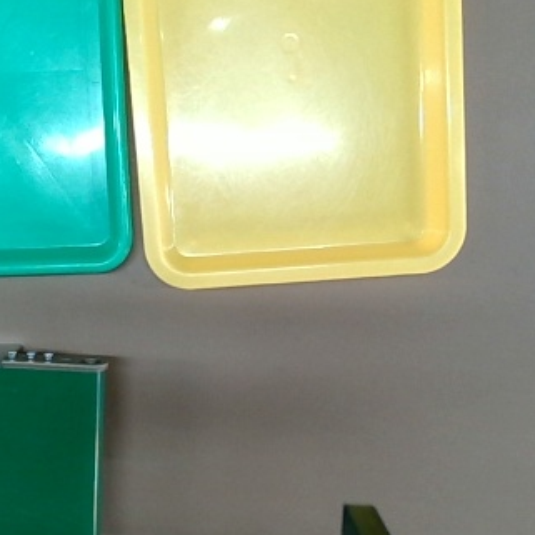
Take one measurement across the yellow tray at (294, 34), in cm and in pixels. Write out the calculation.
Real size ≈ 26.4 cm
Edges: (132, 86), (462, 79)
Size in pixels = √((462 - 132)² + (86 - 79)²) = 330 px
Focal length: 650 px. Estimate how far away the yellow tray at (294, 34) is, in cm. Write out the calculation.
Distance = focal length · real size / size in pixels = 650 · 26.4 / 330 = 52.0 cm
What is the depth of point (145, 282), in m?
0.564
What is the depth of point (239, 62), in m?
0.538
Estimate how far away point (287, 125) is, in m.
0.545
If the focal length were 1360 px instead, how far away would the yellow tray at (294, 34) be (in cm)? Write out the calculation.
Distance = focal length · real size / size in pixels = 1360 · 26.4 / 330 = 108.8 cm
